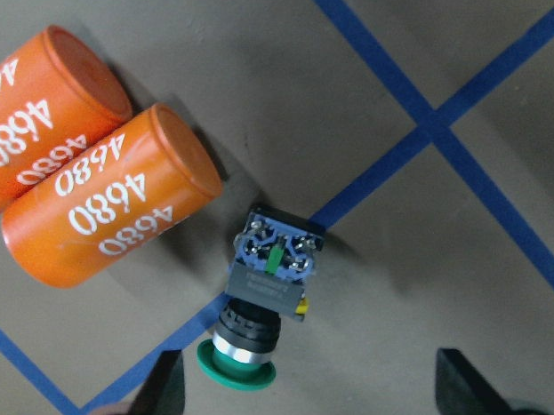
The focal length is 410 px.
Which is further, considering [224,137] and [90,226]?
[224,137]

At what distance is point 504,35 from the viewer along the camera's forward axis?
178mm

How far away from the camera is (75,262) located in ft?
0.540

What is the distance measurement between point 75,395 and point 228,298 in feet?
0.334

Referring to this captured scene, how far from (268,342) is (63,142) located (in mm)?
118

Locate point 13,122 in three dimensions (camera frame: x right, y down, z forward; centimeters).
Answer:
(-9.7, -3.1, 15.1)

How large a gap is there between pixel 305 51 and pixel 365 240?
92 millimetres

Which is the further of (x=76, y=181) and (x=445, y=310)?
(x=445, y=310)

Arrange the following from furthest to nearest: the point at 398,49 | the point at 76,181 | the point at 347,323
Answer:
the point at 347,323 → the point at 398,49 → the point at 76,181

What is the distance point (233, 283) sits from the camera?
174mm

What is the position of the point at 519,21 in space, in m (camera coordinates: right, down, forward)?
(0.105, -0.081, 0.176)

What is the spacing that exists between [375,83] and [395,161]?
36 mm

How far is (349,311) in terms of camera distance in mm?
204

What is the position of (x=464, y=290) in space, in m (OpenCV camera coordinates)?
(0.091, 0.040, 0.199)

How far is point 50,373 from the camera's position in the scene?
8.67 inches

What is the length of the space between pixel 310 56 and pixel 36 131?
0.116 metres

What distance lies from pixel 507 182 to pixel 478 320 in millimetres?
68

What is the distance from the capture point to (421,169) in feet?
0.623

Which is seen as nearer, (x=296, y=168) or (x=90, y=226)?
(x=90, y=226)

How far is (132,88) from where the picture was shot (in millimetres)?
192

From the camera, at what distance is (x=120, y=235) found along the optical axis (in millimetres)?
162

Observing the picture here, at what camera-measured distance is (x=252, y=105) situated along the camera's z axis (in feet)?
0.623

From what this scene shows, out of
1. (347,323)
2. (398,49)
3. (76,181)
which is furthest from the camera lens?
(347,323)
